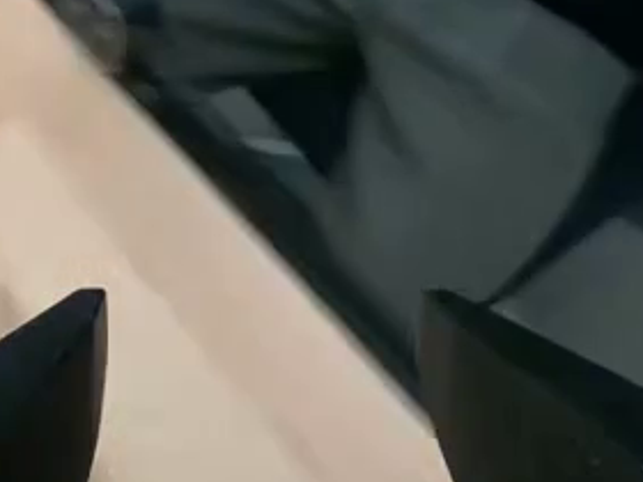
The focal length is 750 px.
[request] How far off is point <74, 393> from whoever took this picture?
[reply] About 8.4 cm
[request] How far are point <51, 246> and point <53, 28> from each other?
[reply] About 13.0 cm
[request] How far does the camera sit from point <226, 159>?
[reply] About 36.1 cm
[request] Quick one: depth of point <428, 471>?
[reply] About 31.6 cm
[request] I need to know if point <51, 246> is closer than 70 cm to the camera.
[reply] Yes
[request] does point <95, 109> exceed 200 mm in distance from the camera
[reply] Yes
